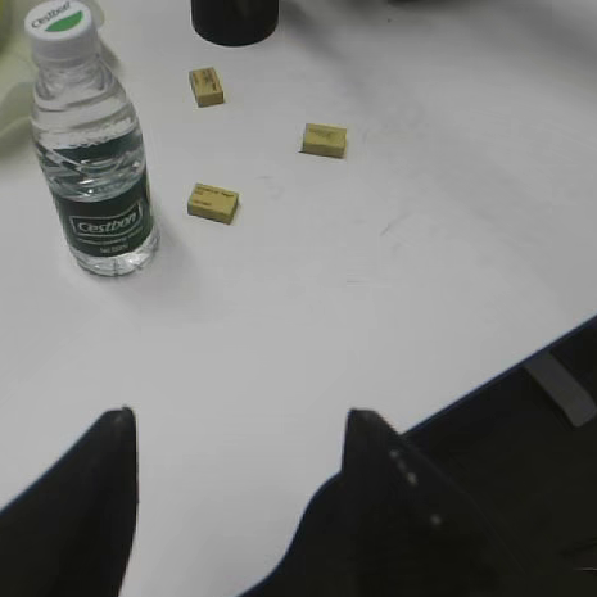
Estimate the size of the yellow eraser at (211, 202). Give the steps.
Real span: about 3.3 cm
Endpoints: (191, 197), (235, 209)
Span in pixels = sqrt((235 - 191)^2 + (209 - 197)^2) = 46 px
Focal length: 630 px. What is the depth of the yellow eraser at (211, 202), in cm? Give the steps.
Distance = focal length * real span / span in pixels = 630 * 3.3 / 46 = 45.2 cm
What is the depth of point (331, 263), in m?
0.42
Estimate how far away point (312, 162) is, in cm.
47.1
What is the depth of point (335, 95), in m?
0.51
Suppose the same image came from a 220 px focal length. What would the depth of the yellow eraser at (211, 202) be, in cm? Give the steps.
Distance = focal length * real span / span in pixels = 220 * 3.3 / 46 = 15.8 cm
